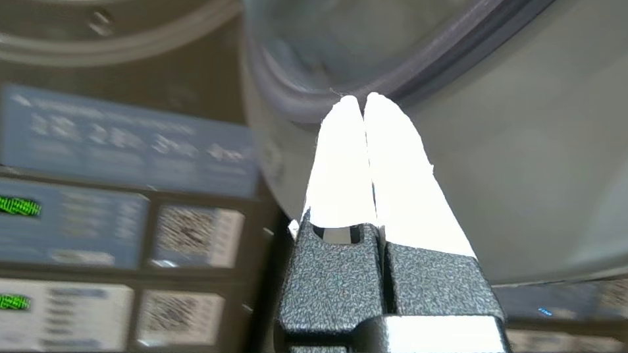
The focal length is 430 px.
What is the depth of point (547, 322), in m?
0.704
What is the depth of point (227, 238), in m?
0.570
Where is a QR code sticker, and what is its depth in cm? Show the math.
Position in the image: (186, 225)
Opposite edges: (160, 228), (212, 234)
Apparent span = sqrt((212 - 160)^2 + (234 - 228)^2) = 52 px
Real span ≈ 6.5 cm
Distance = focal length * real span / apparent span = 430 * 6.5 / 52 = 53.8 cm
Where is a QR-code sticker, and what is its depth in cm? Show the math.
Position in the image: (181, 314)
Opposite edges: (139, 318), (220, 318)
Apparent span = 220 - 139 = 81 px
Real span ≈ 10.8 cm
Distance = focal length * real span / apparent span = 430 * 10.8 / 81 = 57.3 cm
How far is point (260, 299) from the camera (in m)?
0.660
